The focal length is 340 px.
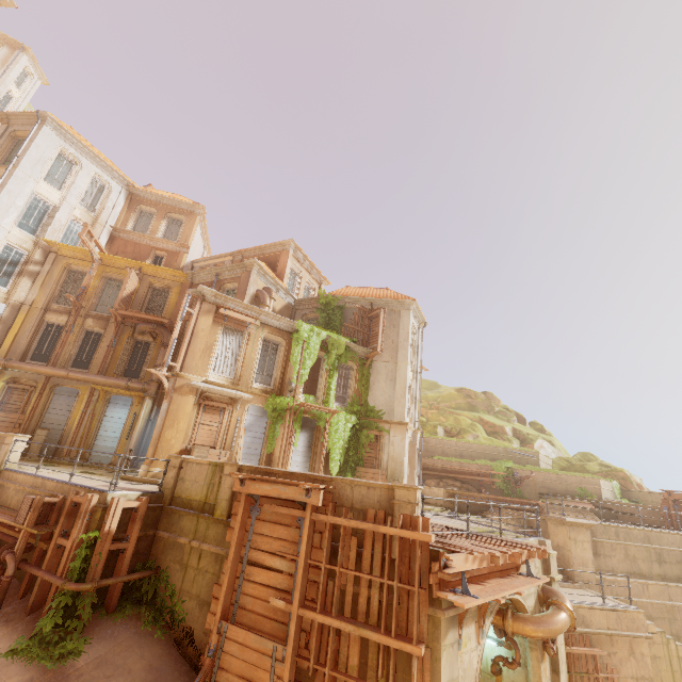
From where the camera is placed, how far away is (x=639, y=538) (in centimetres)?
1587

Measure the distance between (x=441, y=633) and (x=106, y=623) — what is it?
8046 millimetres

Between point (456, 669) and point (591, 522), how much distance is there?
473 inches

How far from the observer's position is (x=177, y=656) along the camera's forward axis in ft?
26.8

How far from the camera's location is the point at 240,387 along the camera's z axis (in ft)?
57.8

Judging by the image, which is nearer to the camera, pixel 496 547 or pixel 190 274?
pixel 496 547

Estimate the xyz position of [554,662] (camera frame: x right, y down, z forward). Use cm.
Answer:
(642, 965, 1024)

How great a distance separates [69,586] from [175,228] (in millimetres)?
26248

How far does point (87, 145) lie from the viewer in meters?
24.6

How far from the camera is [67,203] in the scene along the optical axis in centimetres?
2352

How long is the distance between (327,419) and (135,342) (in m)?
13.9

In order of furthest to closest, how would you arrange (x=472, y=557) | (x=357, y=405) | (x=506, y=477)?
1. (x=506, y=477)
2. (x=357, y=405)
3. (x=472, y=557)

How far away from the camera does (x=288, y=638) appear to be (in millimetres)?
7207

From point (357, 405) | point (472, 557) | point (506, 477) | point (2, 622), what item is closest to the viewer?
point (472, 557)

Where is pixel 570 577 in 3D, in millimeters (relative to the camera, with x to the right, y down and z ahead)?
(9575, 9842, 14219)

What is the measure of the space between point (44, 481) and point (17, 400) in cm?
1303

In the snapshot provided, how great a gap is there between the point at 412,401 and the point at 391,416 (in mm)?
3032

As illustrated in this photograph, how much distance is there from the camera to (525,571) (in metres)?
9.45

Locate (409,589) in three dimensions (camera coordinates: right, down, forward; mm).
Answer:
(1397, 5057, 6930)

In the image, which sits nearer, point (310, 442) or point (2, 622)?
point (2, 622)

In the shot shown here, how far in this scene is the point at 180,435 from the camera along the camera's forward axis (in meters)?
15.2

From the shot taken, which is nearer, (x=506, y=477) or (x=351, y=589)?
(x=351, y=589)

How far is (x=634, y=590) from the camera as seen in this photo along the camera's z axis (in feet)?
48.6
